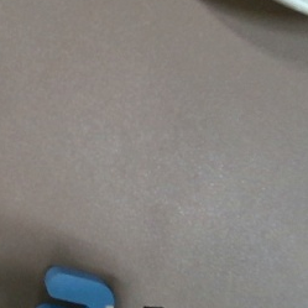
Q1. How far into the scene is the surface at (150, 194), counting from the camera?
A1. 16.6 centimetres

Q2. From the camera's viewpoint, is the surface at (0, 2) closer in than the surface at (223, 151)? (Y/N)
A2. Y

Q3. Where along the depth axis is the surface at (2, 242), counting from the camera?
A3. 15.0 centimetres

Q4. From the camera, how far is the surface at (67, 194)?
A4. 15.6 centimetres

